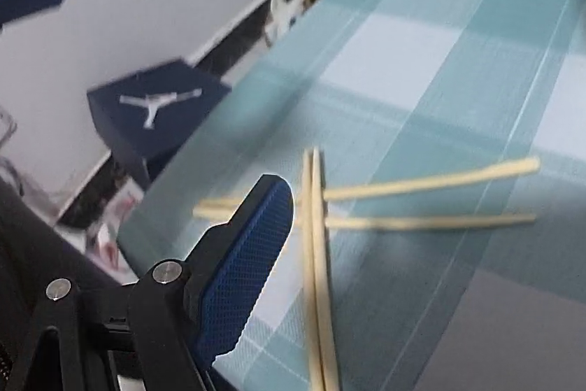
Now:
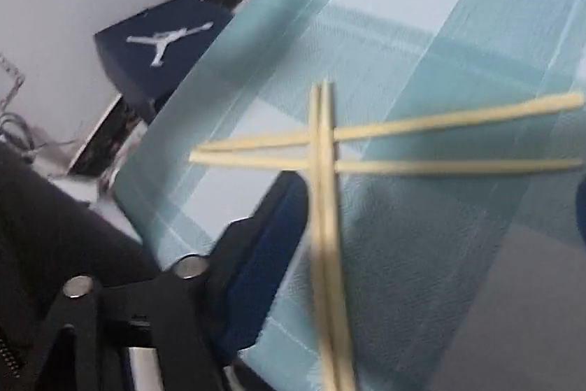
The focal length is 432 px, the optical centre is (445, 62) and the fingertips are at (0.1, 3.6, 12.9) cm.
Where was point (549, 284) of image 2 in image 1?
[510, 319]
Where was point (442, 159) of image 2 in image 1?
[416, 217]
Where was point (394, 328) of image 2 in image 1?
[375, 360]
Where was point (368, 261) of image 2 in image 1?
[353, 303]
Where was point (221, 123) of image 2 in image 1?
[221, 183]
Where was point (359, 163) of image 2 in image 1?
[345, 220]
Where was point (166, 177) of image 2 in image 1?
[171, 227]
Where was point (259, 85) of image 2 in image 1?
[256, 152]
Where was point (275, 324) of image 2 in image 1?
[270, 356]
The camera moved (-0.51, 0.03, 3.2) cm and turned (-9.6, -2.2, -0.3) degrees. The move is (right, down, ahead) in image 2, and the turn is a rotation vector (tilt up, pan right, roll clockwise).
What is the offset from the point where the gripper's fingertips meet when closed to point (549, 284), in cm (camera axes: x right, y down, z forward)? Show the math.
Same point in image 1: (510, 319)
Lens distortion: too large to triangulate
Depth ~ 13.6 cm
Right of the camera ~ 3.7 cm
Down from the camera ~ 7.9 cm
From the fingertips = (right, down, depth) - fingertips = (3.7, 7.9, 13.6) - (0.1, 3.6, 12.9) = (3.6, 4.3, 0.7) cm
Is that point where the fingertips would close? no
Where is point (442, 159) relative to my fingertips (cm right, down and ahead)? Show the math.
Same point in image 1: (416, 217)
Lens distortion: too large to triangulate
Depth ~ 17.3 cm
Right of the camera = (x - centre x) * depth / focal length = (442 - 445) * 17.3 / 432 = -0.1 cm
Down from the camera = (y - centre y) * depth / focal length = (159 - 62) * 17.3 / 432 = 3.9 cm
From the fingertips = (right, down, depth) - fingertips = (-0.1, 3.9, 17.3) - (0.1, 3.6, 12.9) = (-0.2, 0.3, 4.4) cm
Is that point where the fingertips would close? no
